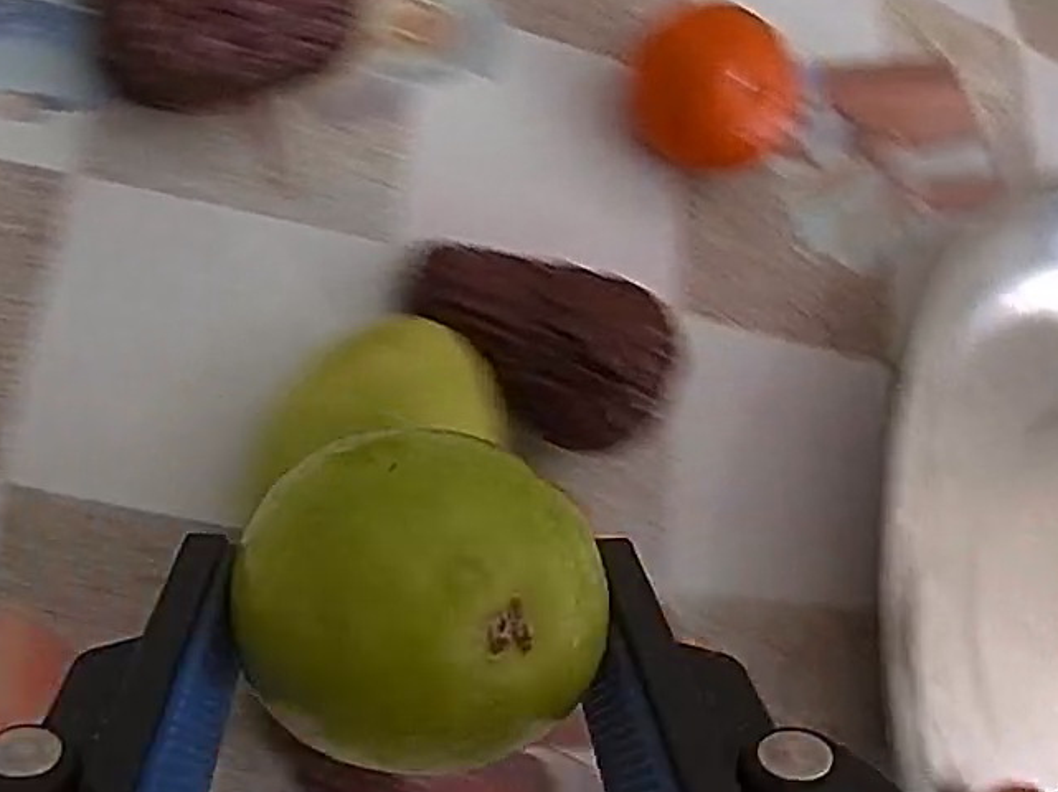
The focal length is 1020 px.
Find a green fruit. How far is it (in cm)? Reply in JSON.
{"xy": [420, 588], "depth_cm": 8.7}
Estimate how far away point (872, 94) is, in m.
0.257
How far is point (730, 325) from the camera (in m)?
0.223
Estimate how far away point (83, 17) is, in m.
0.201
